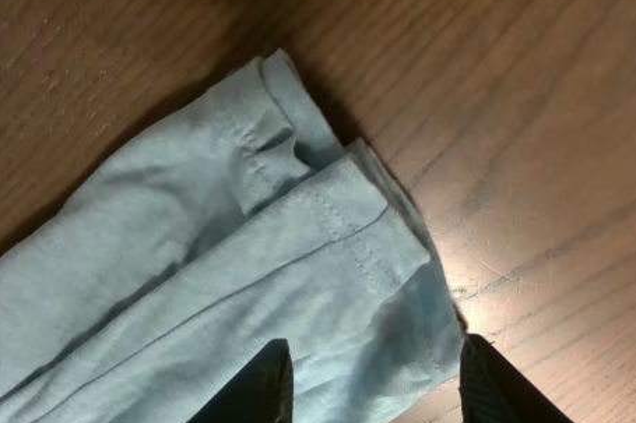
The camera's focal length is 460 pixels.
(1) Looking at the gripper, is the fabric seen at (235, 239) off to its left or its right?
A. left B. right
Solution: A
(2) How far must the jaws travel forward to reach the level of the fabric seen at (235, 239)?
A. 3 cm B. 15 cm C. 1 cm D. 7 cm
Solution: D
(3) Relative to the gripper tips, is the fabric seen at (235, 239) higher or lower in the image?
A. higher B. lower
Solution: A
